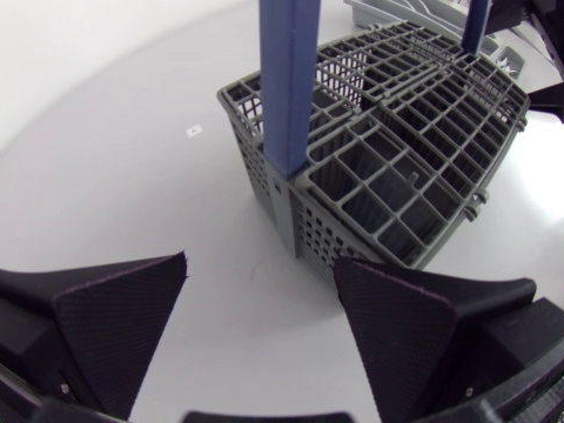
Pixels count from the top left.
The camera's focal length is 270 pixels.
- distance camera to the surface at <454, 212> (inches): 4.0
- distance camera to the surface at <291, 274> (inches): 8.5
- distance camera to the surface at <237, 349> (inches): 7.4
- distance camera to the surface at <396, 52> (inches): 6.4
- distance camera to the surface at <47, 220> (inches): 10.2
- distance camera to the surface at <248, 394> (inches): 6.7
